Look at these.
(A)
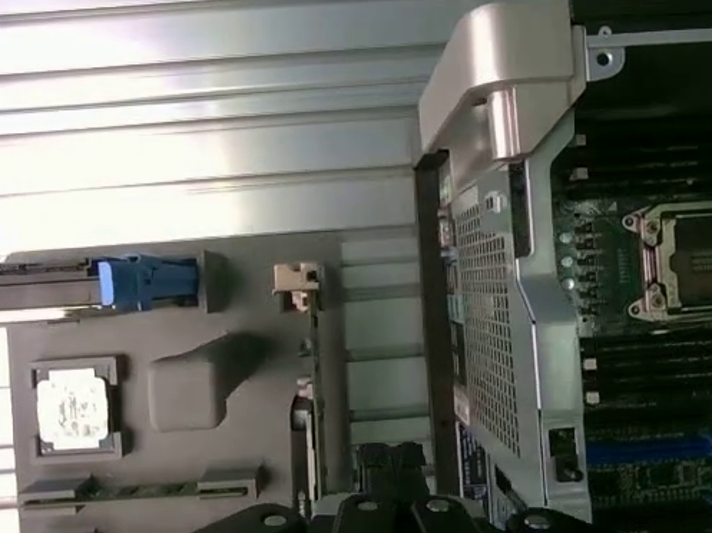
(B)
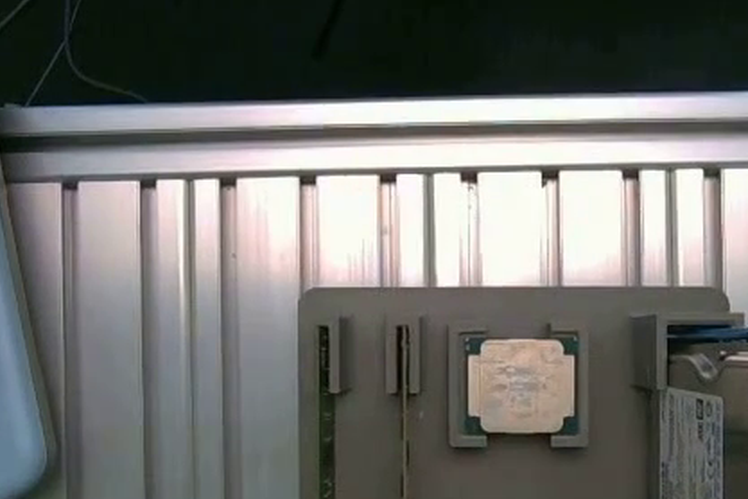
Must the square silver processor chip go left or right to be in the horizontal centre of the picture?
left

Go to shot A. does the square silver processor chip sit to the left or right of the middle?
left

